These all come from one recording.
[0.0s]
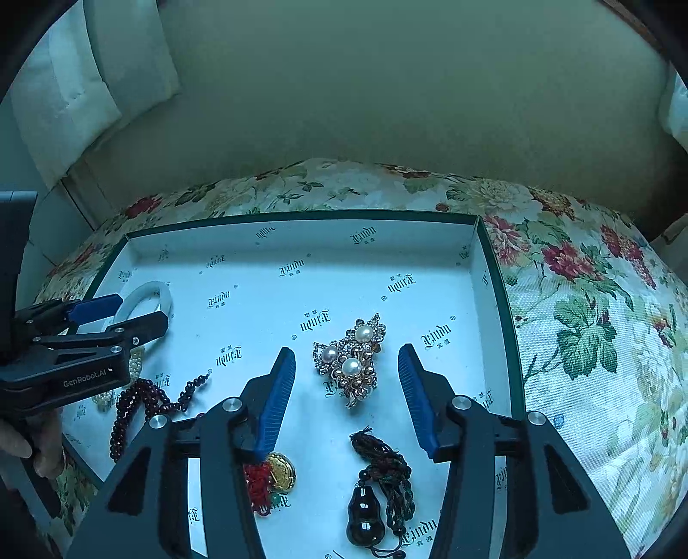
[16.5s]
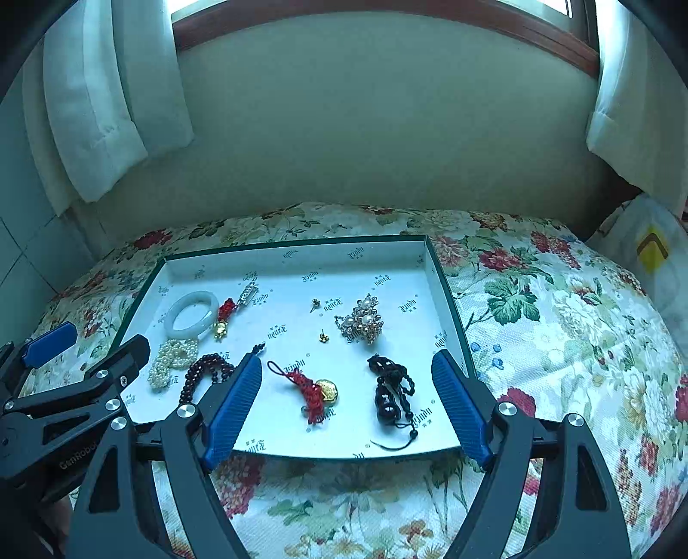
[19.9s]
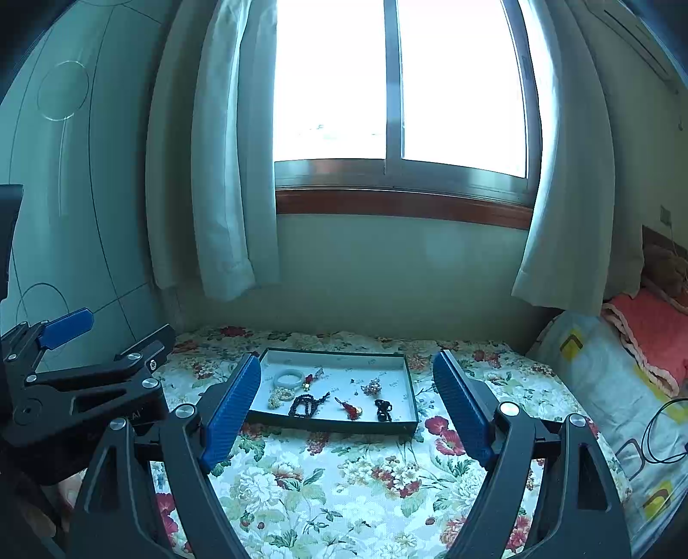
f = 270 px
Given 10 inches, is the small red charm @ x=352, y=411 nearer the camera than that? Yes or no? no
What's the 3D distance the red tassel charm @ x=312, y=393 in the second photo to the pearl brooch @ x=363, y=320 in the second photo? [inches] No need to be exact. about 3 inches
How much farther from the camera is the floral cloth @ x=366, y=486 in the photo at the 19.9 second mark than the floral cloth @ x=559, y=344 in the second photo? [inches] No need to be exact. 4 inches
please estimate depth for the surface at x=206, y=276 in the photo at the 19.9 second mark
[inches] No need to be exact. about 23 inches
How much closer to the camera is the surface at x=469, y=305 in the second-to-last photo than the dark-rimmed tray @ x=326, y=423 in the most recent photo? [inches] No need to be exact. 6 inches
